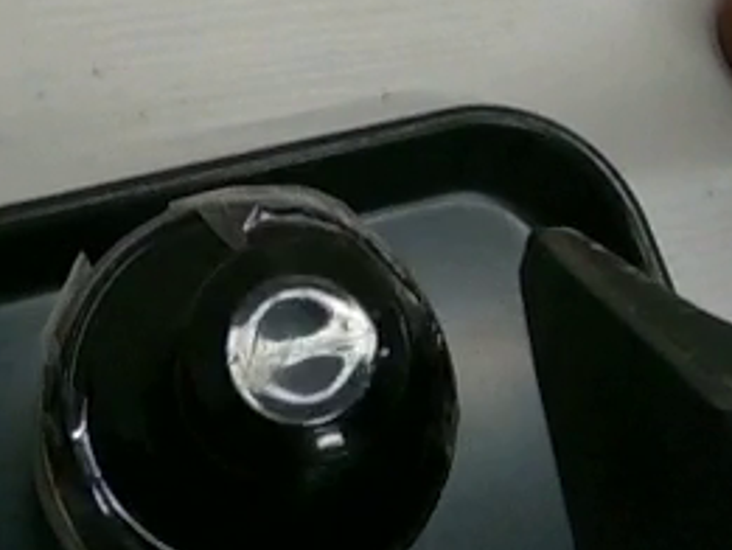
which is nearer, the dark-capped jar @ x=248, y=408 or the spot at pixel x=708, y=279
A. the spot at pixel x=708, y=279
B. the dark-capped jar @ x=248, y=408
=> B
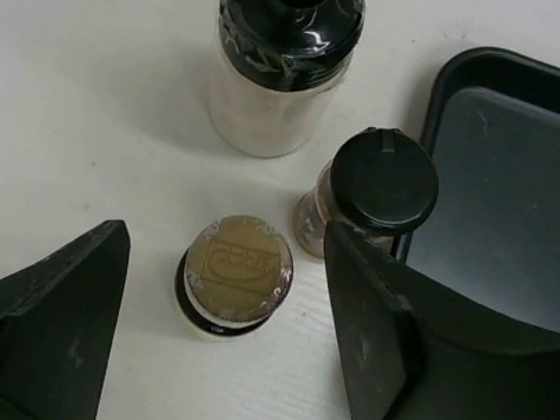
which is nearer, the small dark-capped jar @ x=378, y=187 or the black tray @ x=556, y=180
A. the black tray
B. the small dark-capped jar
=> B
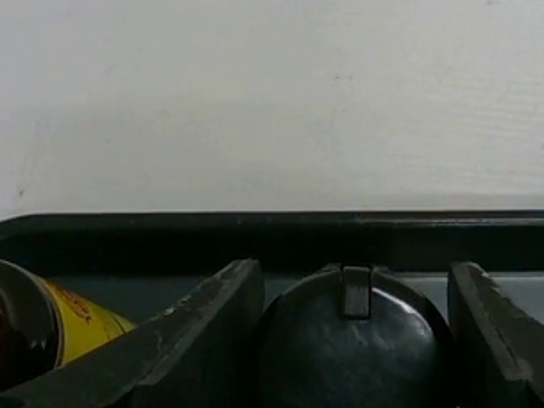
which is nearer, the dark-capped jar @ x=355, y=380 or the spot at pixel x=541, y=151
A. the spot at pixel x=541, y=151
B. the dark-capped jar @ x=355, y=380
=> B
